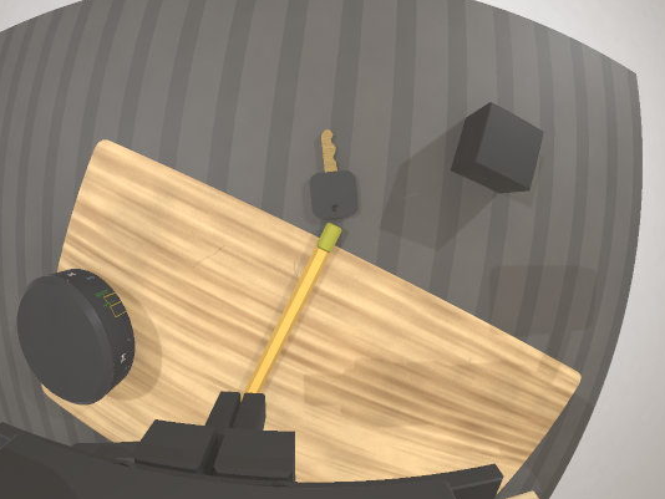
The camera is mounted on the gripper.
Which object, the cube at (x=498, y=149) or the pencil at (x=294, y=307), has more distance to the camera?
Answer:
pencil
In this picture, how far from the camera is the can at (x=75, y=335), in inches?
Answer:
5.9
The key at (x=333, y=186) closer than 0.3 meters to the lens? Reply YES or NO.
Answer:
YES
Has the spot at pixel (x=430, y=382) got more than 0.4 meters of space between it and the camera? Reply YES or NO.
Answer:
NO
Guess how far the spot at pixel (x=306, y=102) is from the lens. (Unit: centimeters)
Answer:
17.5
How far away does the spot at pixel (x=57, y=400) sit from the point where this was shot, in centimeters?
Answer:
18.9
